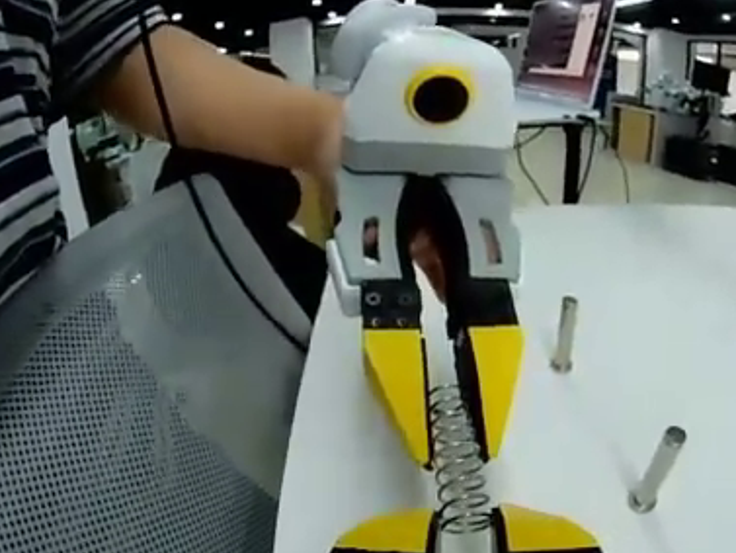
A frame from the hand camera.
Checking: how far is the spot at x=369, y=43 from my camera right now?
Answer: 161 mm
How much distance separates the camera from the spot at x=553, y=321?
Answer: 332 mm
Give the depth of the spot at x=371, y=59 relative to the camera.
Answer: 152 mm
